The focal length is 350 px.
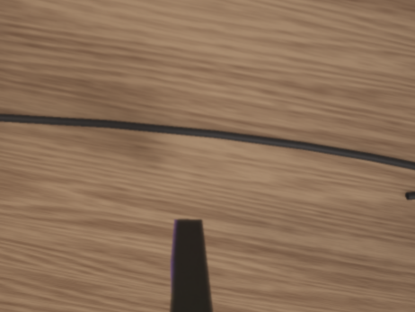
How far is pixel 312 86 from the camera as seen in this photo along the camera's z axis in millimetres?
153

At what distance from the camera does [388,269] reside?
7.66 inches

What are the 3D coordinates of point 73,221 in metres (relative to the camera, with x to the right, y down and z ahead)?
(-0.071, 0.035, 0.182)

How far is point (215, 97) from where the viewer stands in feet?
0.507

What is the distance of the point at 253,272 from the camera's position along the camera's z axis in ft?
0.643

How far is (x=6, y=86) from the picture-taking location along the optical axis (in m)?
0.152

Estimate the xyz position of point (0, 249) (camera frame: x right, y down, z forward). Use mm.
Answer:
(-116, 52, 190)

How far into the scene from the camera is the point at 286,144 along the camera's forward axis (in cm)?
16.0

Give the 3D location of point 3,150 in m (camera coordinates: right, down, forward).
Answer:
(-0.099, -0.003, 0.165)

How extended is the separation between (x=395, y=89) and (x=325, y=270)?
10.2 cm

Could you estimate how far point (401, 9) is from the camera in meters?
0.140

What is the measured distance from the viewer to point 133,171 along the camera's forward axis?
0.556ft

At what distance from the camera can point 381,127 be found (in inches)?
6.32
